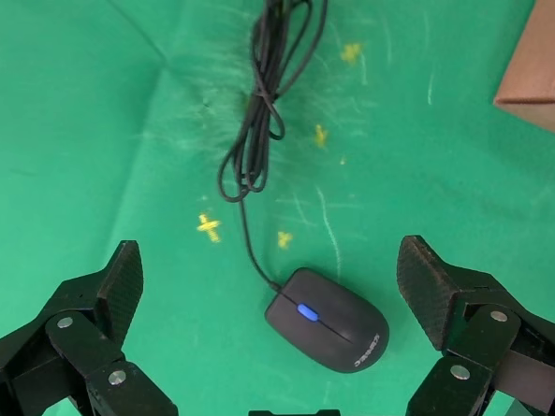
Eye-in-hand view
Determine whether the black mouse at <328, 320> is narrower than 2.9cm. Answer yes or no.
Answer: No.
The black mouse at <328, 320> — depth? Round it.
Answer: Roughly 30cm.
